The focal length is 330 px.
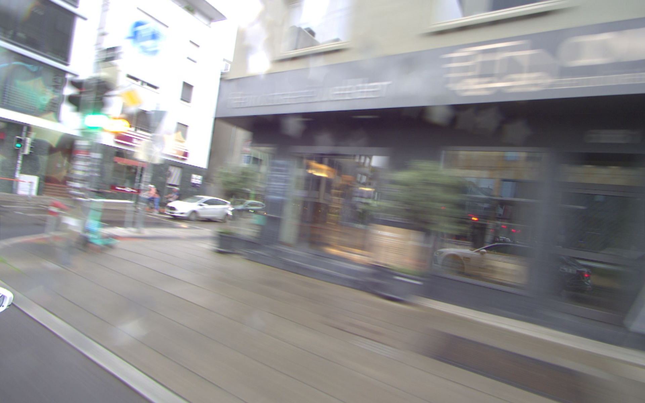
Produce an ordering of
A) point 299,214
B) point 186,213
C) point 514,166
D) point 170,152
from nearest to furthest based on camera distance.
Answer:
point 514,166 → point 299,214 → point 186,213 → point 170,152

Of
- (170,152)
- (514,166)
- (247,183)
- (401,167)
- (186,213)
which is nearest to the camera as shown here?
(401,167)

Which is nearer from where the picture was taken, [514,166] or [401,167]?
[401,167]

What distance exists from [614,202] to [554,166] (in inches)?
138

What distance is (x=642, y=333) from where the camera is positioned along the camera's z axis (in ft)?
15.1

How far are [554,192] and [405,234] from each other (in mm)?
2532

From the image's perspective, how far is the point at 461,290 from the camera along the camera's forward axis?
19.6 feet

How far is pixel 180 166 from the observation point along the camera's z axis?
27.2 m

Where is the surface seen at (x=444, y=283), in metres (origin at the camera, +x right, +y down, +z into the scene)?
(2.23, 1.29, 6.11)

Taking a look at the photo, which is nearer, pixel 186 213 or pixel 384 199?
pixel 384 199

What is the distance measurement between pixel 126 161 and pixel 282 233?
20413mm

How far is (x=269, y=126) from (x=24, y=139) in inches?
699

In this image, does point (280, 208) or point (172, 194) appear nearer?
point (280, 208)

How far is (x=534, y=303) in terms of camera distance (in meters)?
5.36

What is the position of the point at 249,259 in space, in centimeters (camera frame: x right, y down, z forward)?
(-177, 112, 785)

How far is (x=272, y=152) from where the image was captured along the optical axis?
28.7 ft

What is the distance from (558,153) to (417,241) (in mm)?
2583

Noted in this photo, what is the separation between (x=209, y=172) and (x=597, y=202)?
31195mm

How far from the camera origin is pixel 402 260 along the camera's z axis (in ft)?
21.5

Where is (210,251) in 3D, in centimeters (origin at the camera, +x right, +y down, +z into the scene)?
(-286, 100, 836)

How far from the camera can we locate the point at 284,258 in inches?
304

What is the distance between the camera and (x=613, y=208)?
742cm

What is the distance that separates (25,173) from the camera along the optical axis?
18.9 metres
